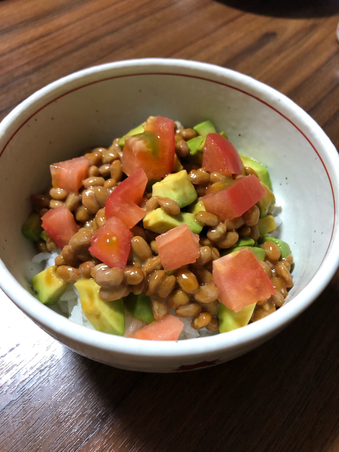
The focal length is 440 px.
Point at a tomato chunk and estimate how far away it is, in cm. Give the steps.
Pixel: (241, 279)
Opposite edges: (220, 257), (258, 300)
Apparent size = √((258 − 220)² + (300 − 257)²) = 57 px
Actual size ≈ 2.3 cm
Distance = focal length × actual size ÷ apparent size = 440 × 2.3 ÷ 57 = 17.8 cm
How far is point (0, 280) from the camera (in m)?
0.16
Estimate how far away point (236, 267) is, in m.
0.18
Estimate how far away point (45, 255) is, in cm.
21.2
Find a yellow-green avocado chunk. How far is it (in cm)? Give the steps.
Pixel: (170, 221)
Opposite edges: (143, 219), (201, 223)
Apparent size = √((201 − 143)² + (223 − 219)²) = 58 px
Actual size ≈ 2.5 cm
Distance = focal length × actual size ÷ apparent size = 440 × 2.5 ÷ 58 = 19.0 cm
